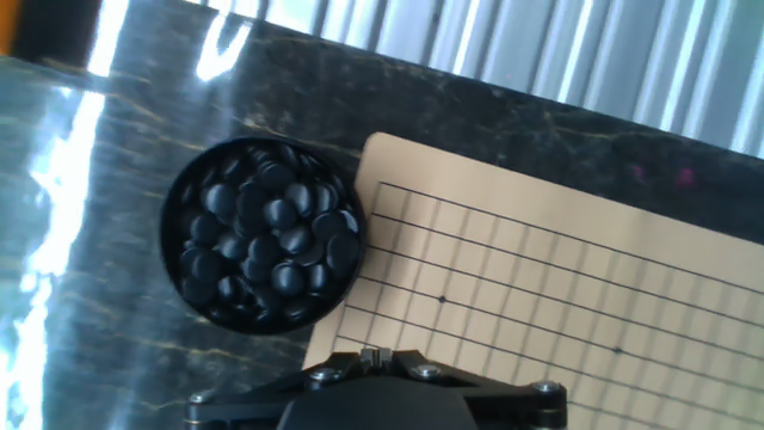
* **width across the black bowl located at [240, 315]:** 0.129 m
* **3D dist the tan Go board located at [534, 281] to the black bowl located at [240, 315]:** 0.212 m
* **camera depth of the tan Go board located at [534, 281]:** 0.401 m
